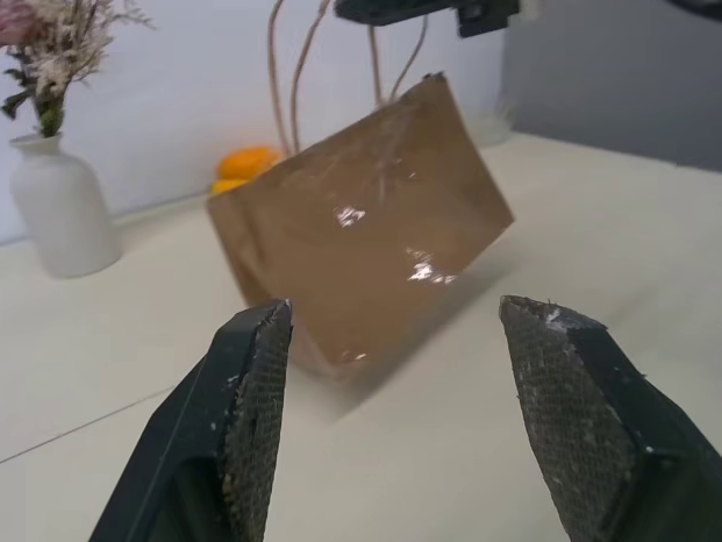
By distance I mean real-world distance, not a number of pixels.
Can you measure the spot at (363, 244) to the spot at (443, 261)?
5.7cm
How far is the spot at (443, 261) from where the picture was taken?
31.2cm
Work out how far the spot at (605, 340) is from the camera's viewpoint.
7.4cm
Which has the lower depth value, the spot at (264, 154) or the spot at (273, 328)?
the spot at (273, 328)
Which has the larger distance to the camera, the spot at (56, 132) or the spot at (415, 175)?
the spot at (56, 132)
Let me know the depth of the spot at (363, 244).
29.6cm
